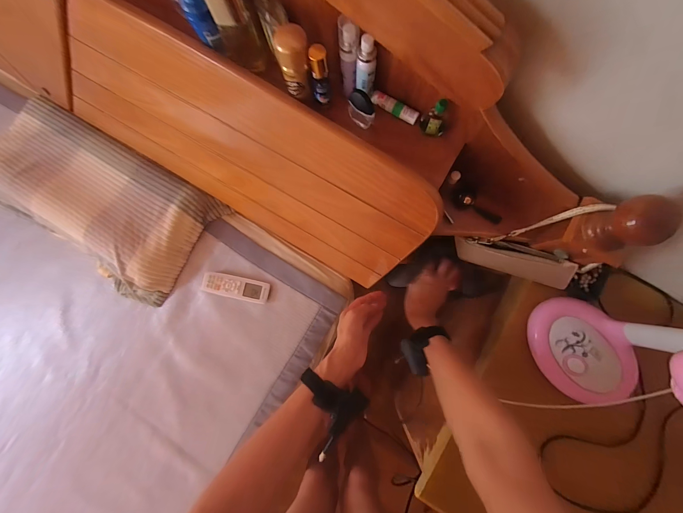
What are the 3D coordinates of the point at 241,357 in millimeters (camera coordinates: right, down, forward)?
(-246, 247, 705)

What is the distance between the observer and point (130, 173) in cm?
71.2

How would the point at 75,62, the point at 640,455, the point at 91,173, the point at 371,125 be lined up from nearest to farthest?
the point at 371,125 → the point at 640,455 → the point at 75,62 → the point at 91,173

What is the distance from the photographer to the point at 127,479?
2.169 feet

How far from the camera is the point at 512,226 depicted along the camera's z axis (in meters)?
0.447

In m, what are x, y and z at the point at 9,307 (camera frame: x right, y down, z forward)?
(-0.852, 0.131, 0.741)

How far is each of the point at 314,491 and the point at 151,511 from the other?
383mm

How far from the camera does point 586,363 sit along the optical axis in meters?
0.464

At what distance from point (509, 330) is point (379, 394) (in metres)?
0.794

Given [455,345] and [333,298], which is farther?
[333,298]

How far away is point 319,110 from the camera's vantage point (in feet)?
1.230

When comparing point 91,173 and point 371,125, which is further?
point 91,173

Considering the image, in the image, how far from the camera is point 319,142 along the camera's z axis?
37.5 centimetres

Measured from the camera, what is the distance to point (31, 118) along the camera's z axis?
74.4cm

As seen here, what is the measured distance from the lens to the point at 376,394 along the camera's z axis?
1.191 m

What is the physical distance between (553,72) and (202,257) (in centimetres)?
73.5

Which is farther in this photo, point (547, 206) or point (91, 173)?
point (91, 173)

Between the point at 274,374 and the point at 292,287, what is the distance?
215mm

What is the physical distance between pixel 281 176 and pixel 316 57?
0.704 feet

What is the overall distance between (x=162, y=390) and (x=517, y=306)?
0.805 meters

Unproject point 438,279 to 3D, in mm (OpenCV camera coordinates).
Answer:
(194, 46, 574)

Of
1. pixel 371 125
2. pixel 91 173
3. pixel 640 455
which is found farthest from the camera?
pixel 91 173

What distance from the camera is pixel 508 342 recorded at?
523 mm
